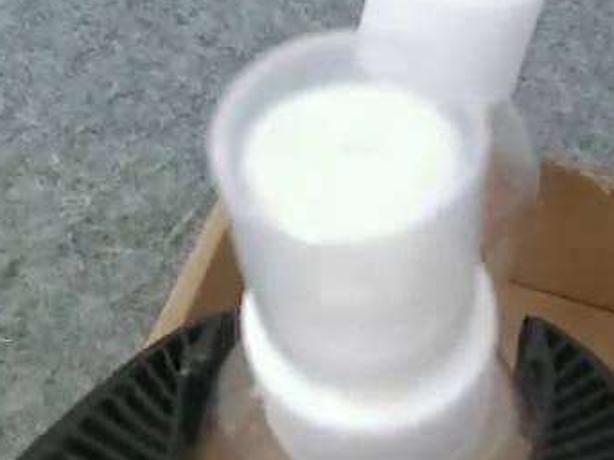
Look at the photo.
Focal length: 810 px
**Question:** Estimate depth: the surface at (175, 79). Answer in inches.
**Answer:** 13.7 in from the camera.

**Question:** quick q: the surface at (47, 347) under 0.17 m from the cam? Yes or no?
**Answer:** no

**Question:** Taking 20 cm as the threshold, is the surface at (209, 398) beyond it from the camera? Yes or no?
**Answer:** no

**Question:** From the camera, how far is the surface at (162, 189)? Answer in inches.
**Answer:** Roughly 12.5 in from the viewpoint.

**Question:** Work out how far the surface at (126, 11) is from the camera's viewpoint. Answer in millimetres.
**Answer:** I'd say 368 mm.

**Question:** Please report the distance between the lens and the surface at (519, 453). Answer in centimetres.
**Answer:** Estimated at 11.1 cm.

